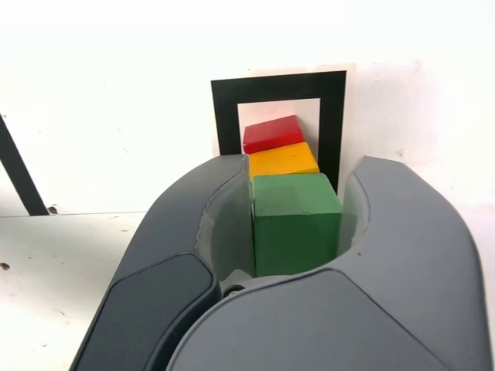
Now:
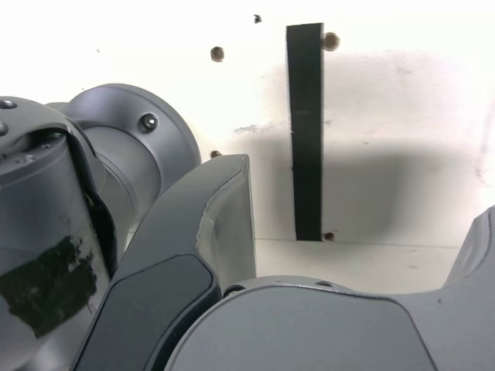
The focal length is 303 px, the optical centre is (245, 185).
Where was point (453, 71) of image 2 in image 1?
[69, 76]
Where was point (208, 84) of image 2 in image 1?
out of view
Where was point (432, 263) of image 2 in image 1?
[135, 226]
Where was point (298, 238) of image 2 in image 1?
[30, 214]
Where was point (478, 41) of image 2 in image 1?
[73, 55]
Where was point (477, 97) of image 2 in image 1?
[95, 94]
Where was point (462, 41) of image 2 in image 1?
[64, 54]
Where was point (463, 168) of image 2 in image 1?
[114, 147]
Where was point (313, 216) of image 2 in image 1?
[32, 193]
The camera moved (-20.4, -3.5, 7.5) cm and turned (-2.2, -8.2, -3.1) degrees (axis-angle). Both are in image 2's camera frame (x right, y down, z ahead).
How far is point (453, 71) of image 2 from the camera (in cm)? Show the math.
In image 1: (69, 76)
Lens distortion: small
With the camera's turn undone = (69, 76) rotated by (2.2, 8.2, 3.1) degrees = (127, 63)
Parallax in x = 127 − 453 = -326 px
Pixels from centre = 127 − 245 = -118 px
Depth = (focal length × move right − pixels from centre × move ahead) ÷ parallax = (303 × (-20.4) − (-118) × 7.5) ÷ (-326) = (-6181.2 − (-885)) ÷ (-326) = -5296.2 ÷ (-326) = 16.2 cm
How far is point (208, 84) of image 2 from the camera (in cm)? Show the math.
In image 1: out of view, so can't triangulate
Depth by eye ≈ 18.7 cm
